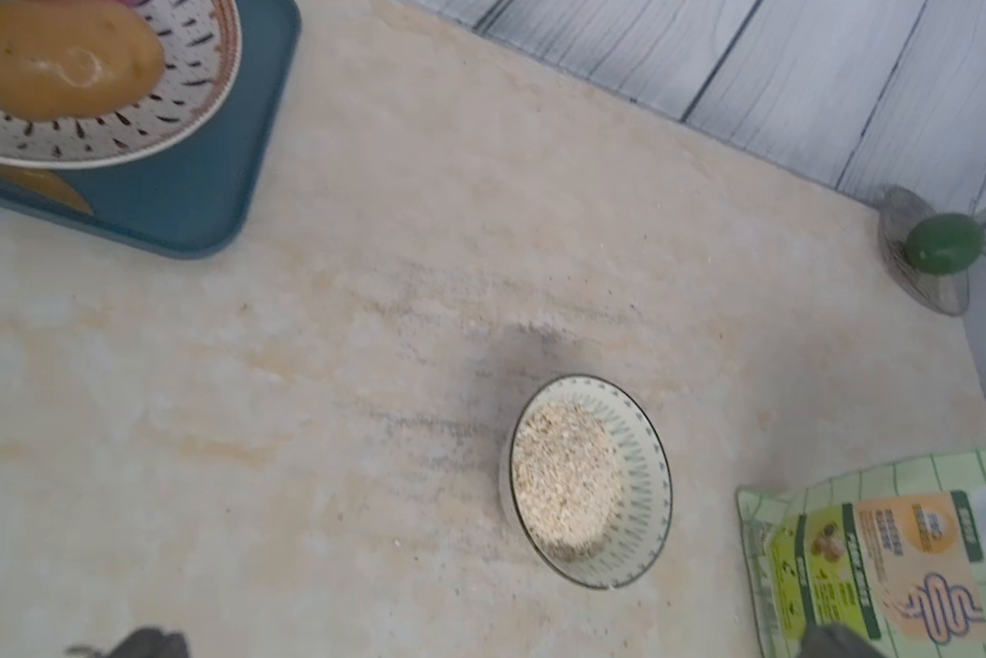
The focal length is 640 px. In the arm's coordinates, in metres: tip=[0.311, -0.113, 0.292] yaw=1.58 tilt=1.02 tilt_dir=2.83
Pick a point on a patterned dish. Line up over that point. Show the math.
Patterned dish: pixel (126, 127)
Where the gripper would land: (211, 631)
Offset right in the picture ≈ -0.089 m
Offset up in the picture ≈ 0.232 m
Picture right, in the arm's axes = (cos(yaw), sin(yaw)) = (cos(1.58), sin(1.58)) = (-0.009, 1.000)
Picture up, in the arm's axes = (-sin(yaw), cos(yaw)) = (-1.000, -0.009)
Move = offset right · picture right + offset up · picture up = -0.089 · (-0.009, 1.000) + 0.232 · (-1.000, -0.009) = (-0.231, -0.091) m
Target = tip + move = (0.311, -0.113) + (-0.231, -0.091) = (0.080, -0.204) m
Length of the move = √((-0.231)² + (-0.091)²) = 0.248 m
Lined up already (within 0.02 m)? 0.248 ≥ 0.02, so no
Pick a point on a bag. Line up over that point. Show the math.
Bag: pixel (973, 617)
Where the gripper would land: (211, 631)
Offset right in the picture ≈ 0.377 m
Offset up in the picture ≈ 0.006 m
Picture right, in the arm's axes = (cos(yaw), sin(yaw)) = (cos(1.58), sin(1.58)) = (-0.009, 1.000)
Picture up, in the arm's axes = (-sin(yaw), cos(yaw)) = (-1.000, -0.009)
Move = offset right · picture right + offset up · picture up = 0.377 · (-0.009, 1.000) + 0.006 · (-1.000, -0.009) = (-0.009, 0.377) m
Target = tip + move = (0.311, -0.113) + (-0.009, 0.377) = (0.302, 0.264) m
Length of the move = √((-0.009)² + 0.377²) = 0.377 m
Lined up already (within 0.02 m)? 0.377 ≥ 0.02, so no
